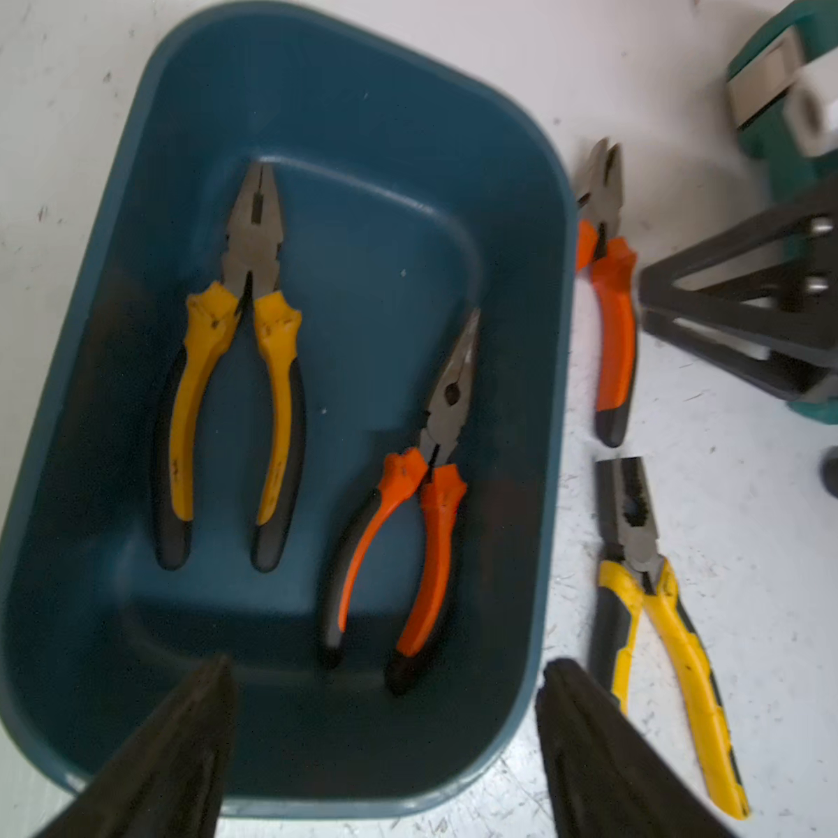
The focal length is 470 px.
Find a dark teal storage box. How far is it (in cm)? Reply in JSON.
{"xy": [422, 181], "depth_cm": 23.1}
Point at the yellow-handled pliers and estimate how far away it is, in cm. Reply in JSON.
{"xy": [249, 263], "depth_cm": 20.0}
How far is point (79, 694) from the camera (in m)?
0.142
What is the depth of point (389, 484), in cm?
20.0
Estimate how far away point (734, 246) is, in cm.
20.5
